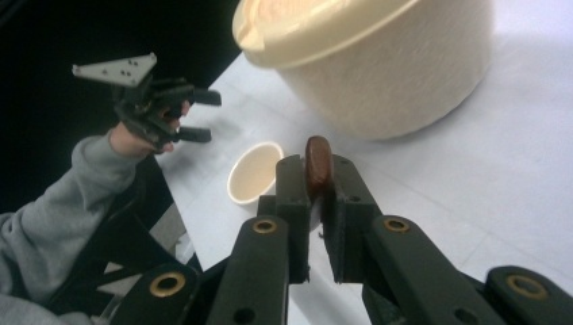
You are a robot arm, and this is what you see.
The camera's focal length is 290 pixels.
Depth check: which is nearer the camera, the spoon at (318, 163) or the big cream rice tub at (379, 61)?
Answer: The spoon
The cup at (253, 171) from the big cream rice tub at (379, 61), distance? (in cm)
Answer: 15.0 centimetres
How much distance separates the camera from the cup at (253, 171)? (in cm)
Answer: 28.3 centimetres
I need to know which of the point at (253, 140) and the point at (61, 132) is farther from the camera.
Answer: The point at (61, 132)
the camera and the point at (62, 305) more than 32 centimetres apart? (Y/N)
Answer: Y
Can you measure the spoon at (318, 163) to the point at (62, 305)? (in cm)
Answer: 61.0 centimetres
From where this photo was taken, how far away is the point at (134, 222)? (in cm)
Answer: 51.8 centimetres
